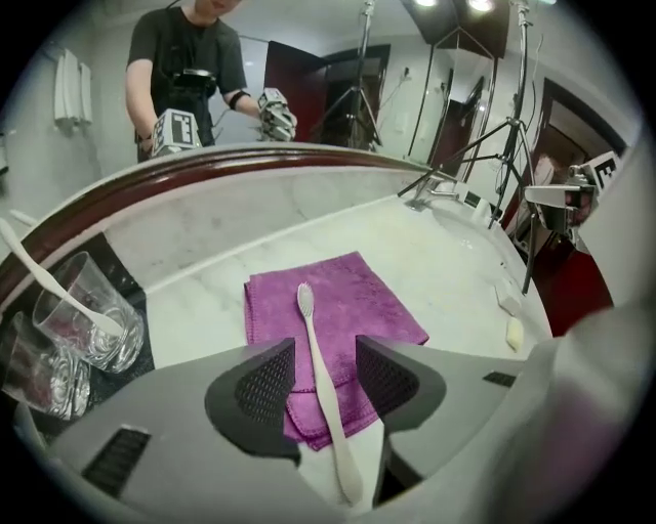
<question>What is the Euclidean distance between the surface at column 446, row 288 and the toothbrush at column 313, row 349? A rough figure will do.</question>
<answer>The real-world distance between the surface at column 446, row 288 and the toothbrush at column 313, row 349 is approximately 220 mm.</answer>
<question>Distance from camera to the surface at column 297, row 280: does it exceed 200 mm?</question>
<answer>nope</answer>
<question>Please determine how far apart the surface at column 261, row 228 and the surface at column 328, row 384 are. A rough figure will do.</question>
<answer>Taking depth into account, the surface at column 261, row 228 and the surface at column 328, row 384 are 208 mm apart.</answer>
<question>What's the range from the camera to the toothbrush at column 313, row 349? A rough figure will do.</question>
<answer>The estimated depth of the toothbrush at column 313, row 349 from the camera is 112 mm.</answer>
